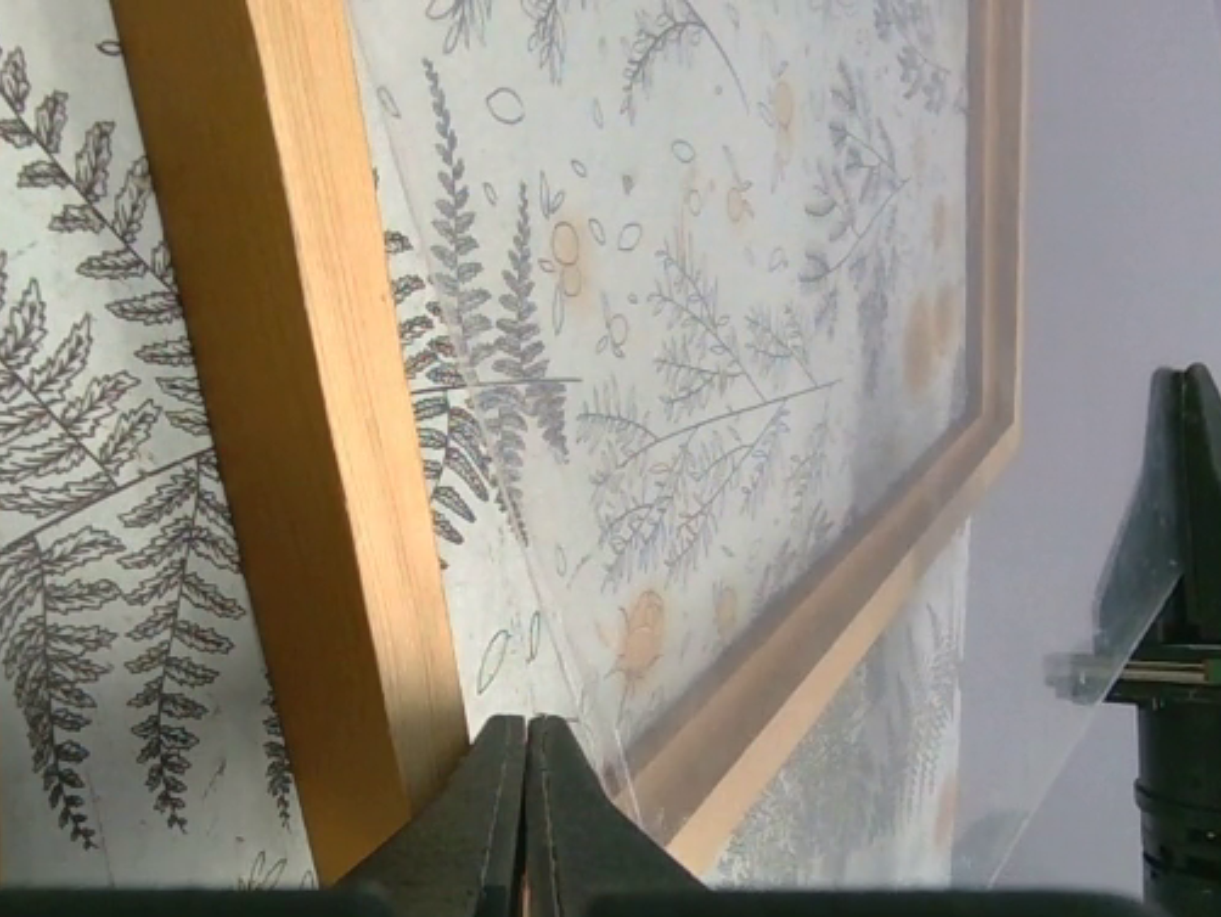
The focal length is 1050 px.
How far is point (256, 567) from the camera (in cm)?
13.2
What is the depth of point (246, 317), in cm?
11.8
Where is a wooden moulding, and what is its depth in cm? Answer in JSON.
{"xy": [239, 62], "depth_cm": 10.8}
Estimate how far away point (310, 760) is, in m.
0.140
